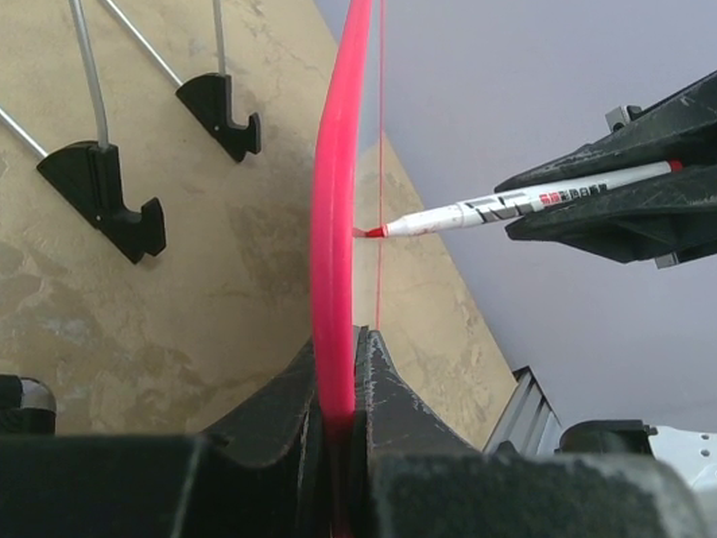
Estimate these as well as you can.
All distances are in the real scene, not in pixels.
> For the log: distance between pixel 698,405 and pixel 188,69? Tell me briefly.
Straight-line distance, pixel 698,405 to pixel 188,69: 69.6cm.
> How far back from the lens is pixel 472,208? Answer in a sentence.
Pixel 472,208 has a depth from the camera of 18.8cm.
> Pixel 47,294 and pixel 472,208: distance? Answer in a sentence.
A string stretched from pixel 47,294 to pixel 472,208 would measure 20.6cm.
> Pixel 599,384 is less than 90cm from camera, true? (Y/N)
Y
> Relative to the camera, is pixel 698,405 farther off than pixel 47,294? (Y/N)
Y
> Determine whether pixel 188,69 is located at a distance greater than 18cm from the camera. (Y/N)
Y
